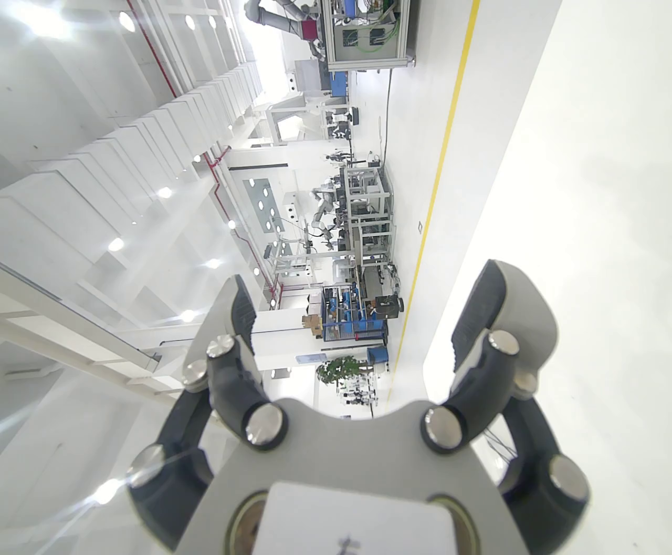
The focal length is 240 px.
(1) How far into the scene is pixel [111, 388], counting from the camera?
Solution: 12.6 ft, roughly.
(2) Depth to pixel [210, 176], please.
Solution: 19.2 ft or so.
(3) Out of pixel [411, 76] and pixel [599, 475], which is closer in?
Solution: Pixel [599, 475], by the look of it.
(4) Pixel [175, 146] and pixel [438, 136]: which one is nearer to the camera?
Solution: It looks like pixel [438, 136] is nearer.
